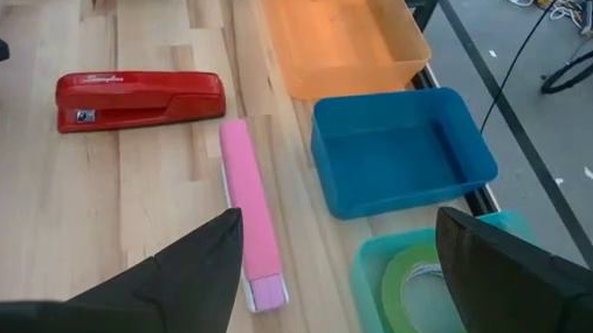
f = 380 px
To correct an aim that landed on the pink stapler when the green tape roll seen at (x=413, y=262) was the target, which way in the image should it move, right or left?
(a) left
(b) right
b
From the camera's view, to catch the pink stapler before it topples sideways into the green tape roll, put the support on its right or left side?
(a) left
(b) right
b
